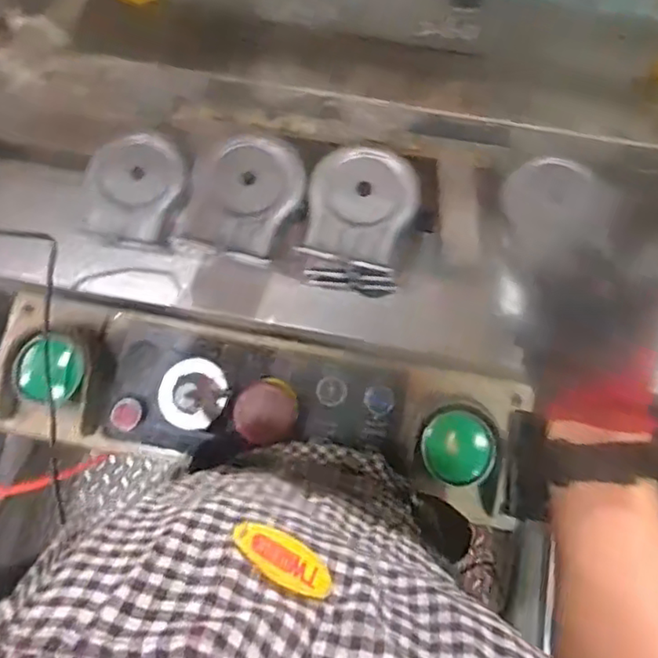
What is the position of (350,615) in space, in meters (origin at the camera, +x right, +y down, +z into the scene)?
(0.010, 0.112, 0.272)

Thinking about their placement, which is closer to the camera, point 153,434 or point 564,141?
point 564,141

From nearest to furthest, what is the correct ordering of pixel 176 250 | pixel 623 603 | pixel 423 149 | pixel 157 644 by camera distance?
pixel 157 644 → pixel 623 603 → pixel 423 149 → pixel 176 250

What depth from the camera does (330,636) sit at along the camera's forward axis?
0.268 meters

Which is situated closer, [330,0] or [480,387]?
[330,0]

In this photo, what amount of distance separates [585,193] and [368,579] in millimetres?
371

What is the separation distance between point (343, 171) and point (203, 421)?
0.941ft

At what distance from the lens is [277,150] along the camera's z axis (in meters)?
0.510

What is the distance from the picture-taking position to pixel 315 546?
299 millimetres

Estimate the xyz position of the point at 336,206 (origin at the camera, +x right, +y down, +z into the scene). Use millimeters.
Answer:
(7, -112, 525)

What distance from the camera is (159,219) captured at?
58.7 cm

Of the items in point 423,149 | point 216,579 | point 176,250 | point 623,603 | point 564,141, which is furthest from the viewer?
point 176,250

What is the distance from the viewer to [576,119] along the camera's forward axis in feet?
1.529

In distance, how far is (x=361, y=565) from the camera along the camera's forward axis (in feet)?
0.977

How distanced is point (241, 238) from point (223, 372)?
0.179 metres

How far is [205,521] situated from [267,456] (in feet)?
0.741

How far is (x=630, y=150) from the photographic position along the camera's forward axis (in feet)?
1.526

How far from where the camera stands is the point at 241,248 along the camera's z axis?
51.6 cm

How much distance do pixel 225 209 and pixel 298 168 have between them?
0.240 feet

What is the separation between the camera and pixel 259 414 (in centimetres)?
61.2

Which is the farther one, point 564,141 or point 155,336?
point 155,336

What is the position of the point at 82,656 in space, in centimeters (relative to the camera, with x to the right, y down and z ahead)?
(-7.8, 10.0, 21.9)

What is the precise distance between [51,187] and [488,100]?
1.464 ft
